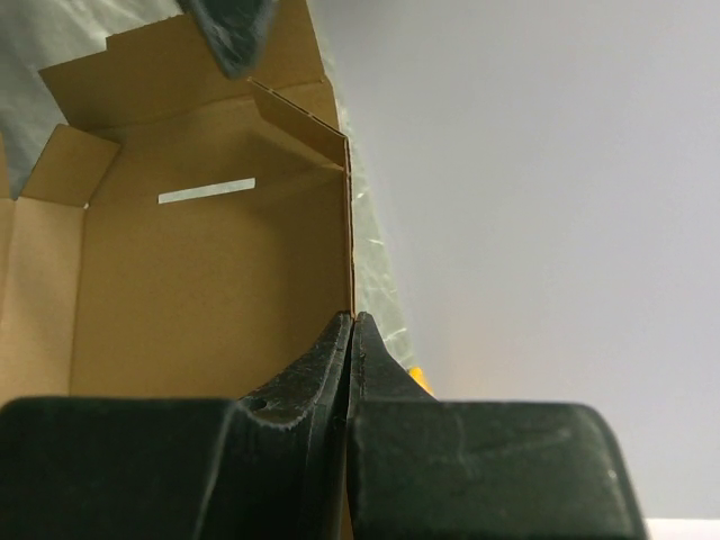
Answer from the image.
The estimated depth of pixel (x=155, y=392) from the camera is 17.9 centimeters.
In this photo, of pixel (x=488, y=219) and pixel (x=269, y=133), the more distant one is pixel (x=488, y=219).
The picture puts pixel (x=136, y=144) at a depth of 19.9 centimeters.
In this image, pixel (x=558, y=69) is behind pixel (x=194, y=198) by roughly 40.1 centimeters.
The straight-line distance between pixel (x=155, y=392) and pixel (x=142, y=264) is 5.5 centimeters.
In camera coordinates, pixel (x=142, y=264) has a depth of 19.3 centimeters.
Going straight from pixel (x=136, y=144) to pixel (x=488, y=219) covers 55.4 centimeters.
